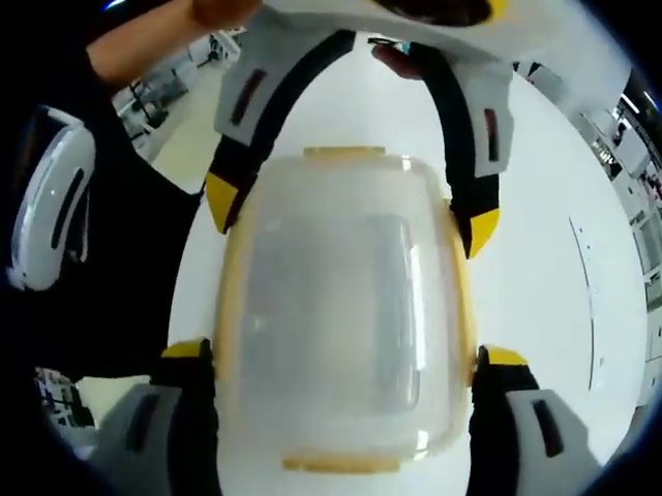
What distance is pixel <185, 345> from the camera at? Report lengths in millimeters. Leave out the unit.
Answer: 83
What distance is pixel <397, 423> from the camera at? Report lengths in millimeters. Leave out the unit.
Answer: 149
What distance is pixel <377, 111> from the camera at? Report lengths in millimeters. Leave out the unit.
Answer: 306
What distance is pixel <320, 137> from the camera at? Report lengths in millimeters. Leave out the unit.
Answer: 276
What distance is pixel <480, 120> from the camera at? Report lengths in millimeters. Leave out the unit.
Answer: 67
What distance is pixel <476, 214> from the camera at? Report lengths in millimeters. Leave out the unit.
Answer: 102
